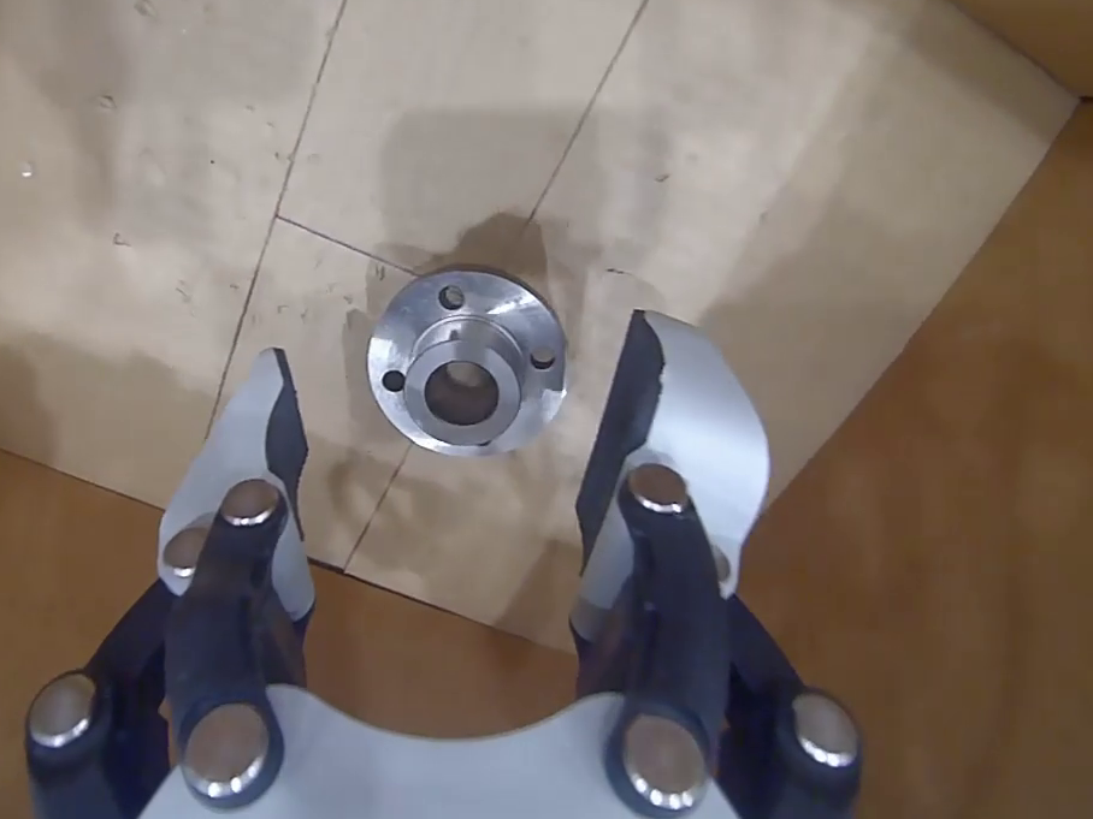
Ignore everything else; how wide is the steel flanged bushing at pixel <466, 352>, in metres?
0.053
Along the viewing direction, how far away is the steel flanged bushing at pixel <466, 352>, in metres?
0.148
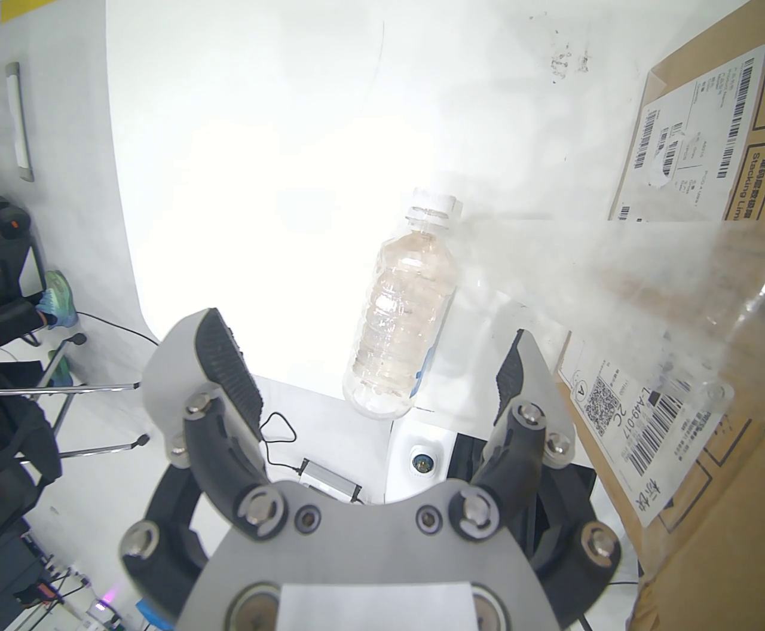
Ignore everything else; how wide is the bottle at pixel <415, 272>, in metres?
0.058
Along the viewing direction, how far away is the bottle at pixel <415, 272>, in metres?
0.195
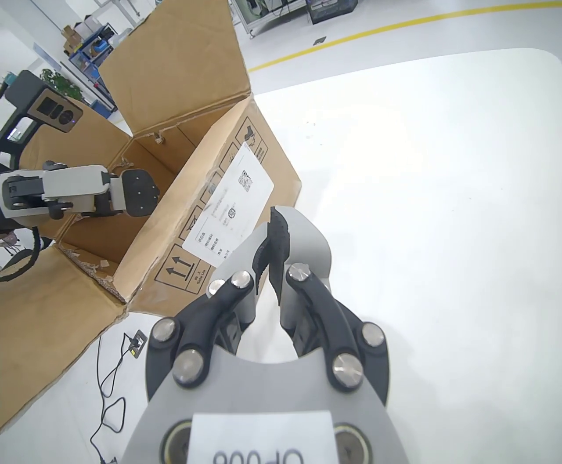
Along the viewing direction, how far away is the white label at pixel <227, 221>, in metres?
0.219
